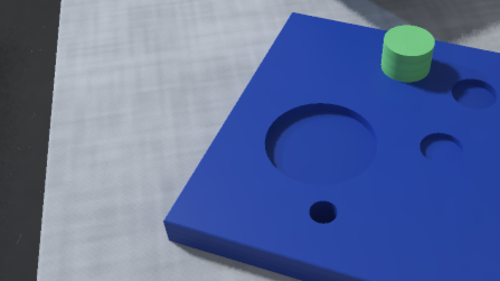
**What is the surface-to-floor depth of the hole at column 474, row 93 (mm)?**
4 millimetres

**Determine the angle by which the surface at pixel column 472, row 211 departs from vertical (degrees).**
90°

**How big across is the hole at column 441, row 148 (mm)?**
19 millimetres

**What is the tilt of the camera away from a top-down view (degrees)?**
44°

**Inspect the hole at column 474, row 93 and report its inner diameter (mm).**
22 millimetres

